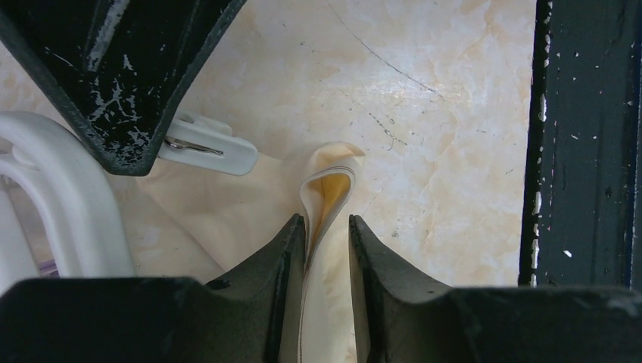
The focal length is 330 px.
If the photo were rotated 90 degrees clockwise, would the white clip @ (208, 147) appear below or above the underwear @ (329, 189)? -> Above.
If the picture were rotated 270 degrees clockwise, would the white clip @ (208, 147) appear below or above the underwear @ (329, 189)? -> Below.
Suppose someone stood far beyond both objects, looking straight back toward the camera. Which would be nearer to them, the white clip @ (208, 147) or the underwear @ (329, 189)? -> The underwear.
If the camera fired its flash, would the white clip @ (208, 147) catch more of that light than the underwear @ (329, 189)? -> Yes.
